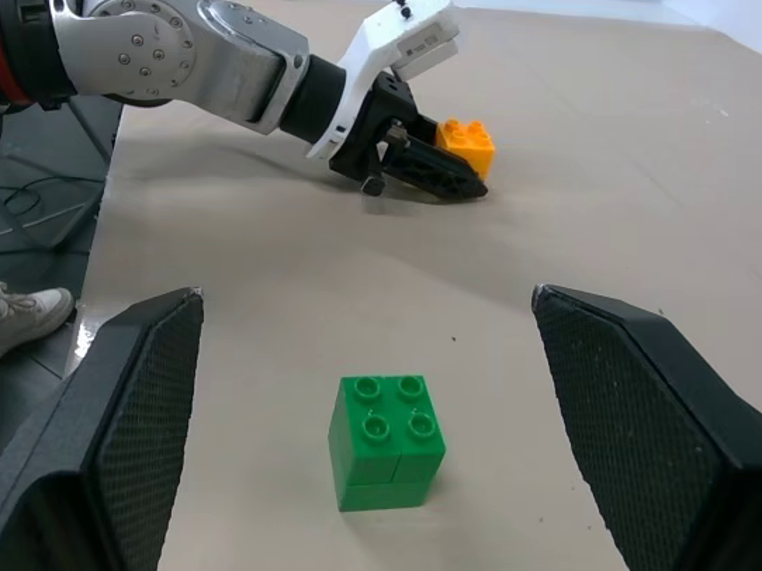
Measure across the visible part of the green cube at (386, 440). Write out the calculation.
Physical size ≈ 4.6 cm
Endpoints: (383, 375), (390, 507)
Size in pixels = √((390 - 383)² + (507 - 375)²) = 132 px
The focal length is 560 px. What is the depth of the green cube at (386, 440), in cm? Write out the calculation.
Depth = focal length × physical size / size in pixels = 560 × 4.6 / 132 = 19.5 cm
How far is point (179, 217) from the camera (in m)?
0.31
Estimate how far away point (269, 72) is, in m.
0.30
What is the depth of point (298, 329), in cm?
25.8
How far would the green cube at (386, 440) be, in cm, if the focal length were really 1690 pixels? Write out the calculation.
Depth = focal length × physical size / size in pixels = 1690 × 4.6 / 132 = 58.9 cm
